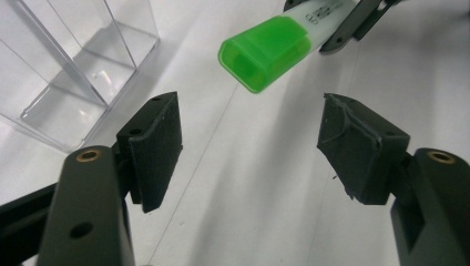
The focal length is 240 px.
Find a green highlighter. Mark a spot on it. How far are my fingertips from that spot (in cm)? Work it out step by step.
Where the fingertips would meet: pixel (245, 122), depth ≈ 10.8 cm
Green highlighter: pixel (262, 52), depth ≈ 10.0 cm
Ahead = object depth − fingertip depth = 10.0 − 10.8 = -0.8 cm
Right of the fingertips ≈ 0.7 cm
Down from the fingertips ≈ -2.9 cm
Straight-line distance = √(ahead² + right² + down²) = √((-0.8)² + 0.7² + (-2.9)²) = 3.1 cm
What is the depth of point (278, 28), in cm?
10.8
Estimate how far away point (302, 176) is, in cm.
17.6
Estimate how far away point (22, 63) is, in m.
0.190
